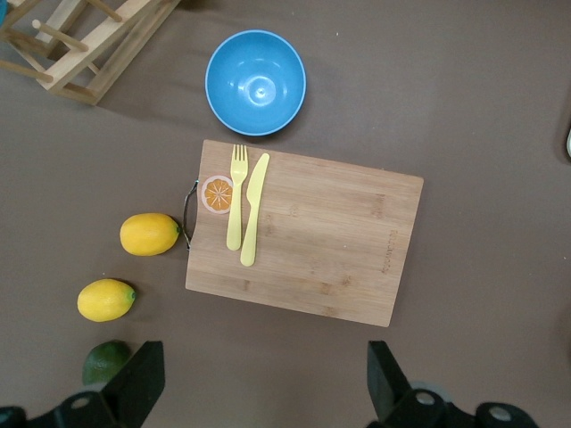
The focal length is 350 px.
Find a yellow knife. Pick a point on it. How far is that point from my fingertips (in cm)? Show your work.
Where the fingertips would meet: at (266, 348), depth ~ 16.4 cm
Yellow knife: at (256, 178), depth ~ 51.6 cm
Forward = object depth - fingertip depth = 51.6 - 16.4 = 35.2 cm
Right of the fingertips ~ -3.7 cm
Down from the fingertips ~ -12.1 cm
Total distance = sqrt(forward**2 + right**2 + down**2) = sqrt(35.2**2 + (-3.7)**2 + (-12.1)**2) = 37.4 cm
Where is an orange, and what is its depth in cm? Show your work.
Position in the image: (217, 187)
Edge pixels: (217, 176), (217, 213)
Size in pixels = 213 - 176 = 37 px
Physical size ~ 5.7 cm
Distance = focal length * physical size / size in pixels = 350 * 5.7 / 37 = 53.9 cm
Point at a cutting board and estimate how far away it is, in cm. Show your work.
Position in the image: (335, 222)
Edge pixels: (197, 212), (406, 253)
Size in pixels = sqrt((406 - 197)**2 + (253 - 212)**2) = 213 px
Physical size ~ 32.6 cm
Distance = focal length * physical size / size in pixels = 350 * 32.6 / 213 = 53.6 cm
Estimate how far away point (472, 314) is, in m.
0.543
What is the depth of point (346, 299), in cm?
54.0
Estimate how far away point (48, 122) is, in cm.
53.6
